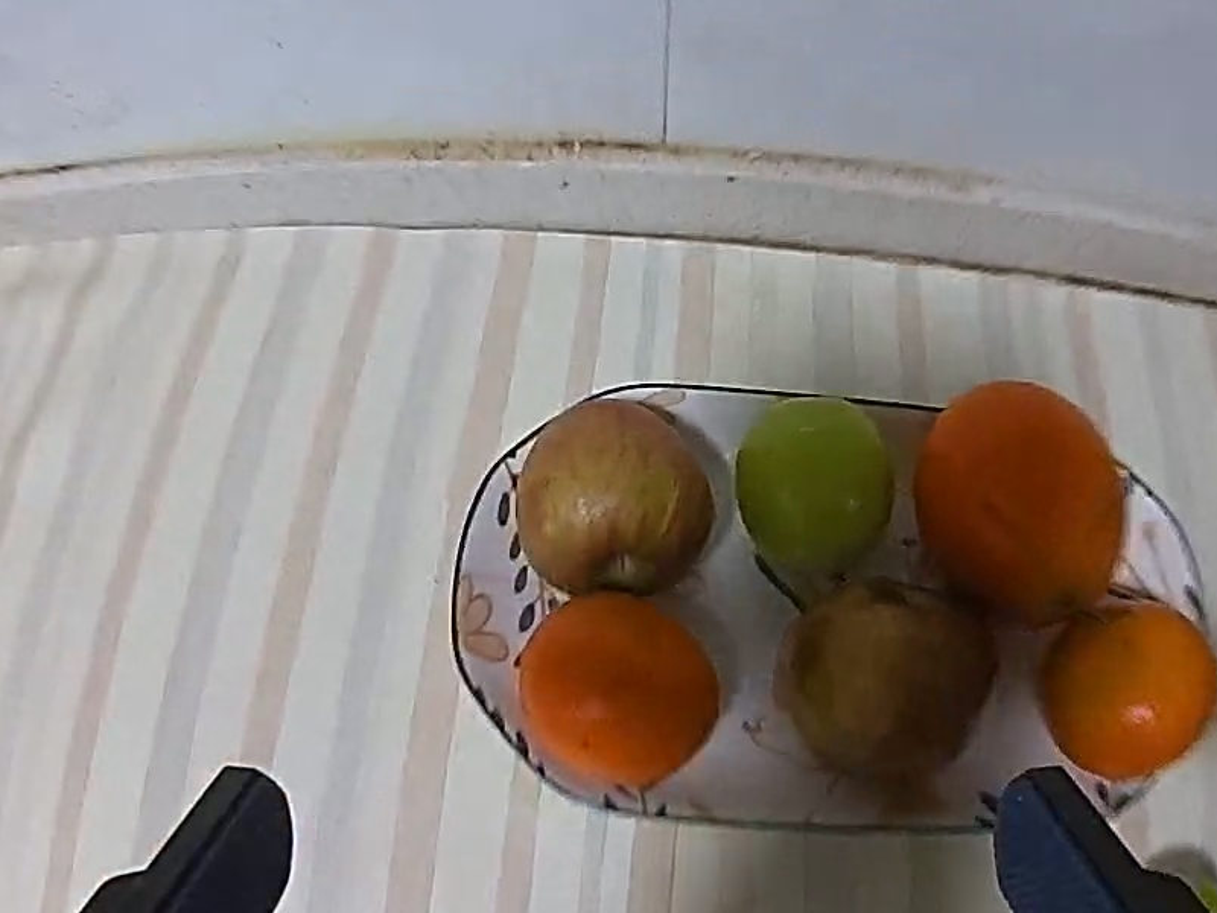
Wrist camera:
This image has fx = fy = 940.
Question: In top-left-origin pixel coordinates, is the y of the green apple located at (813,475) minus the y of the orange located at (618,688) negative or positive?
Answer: negative

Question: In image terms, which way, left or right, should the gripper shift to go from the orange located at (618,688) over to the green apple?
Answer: right

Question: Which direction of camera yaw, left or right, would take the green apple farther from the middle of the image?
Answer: left

